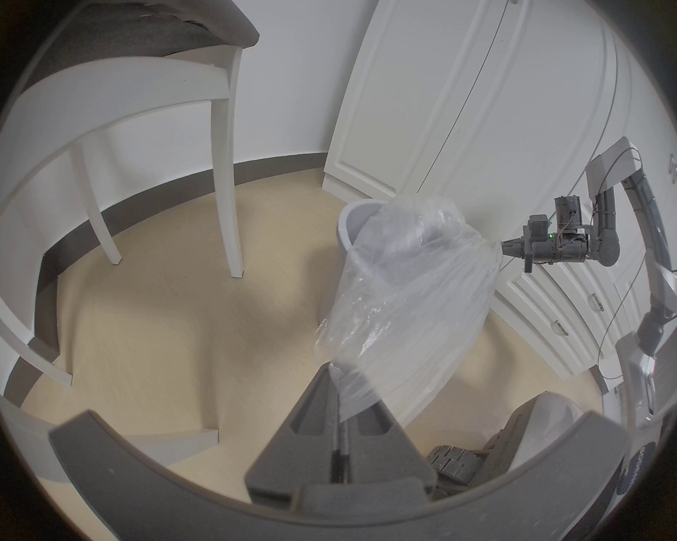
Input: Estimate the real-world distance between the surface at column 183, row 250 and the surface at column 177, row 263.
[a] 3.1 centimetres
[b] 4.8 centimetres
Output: [b]
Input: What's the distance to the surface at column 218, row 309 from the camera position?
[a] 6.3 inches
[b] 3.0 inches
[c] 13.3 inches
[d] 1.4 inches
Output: [c]
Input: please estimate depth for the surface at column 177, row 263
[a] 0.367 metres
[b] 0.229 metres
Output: [a]
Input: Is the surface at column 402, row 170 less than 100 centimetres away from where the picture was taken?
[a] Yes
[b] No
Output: [a]
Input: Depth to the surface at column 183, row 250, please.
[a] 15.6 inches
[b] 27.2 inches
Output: [a]
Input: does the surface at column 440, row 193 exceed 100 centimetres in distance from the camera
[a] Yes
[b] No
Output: [b]
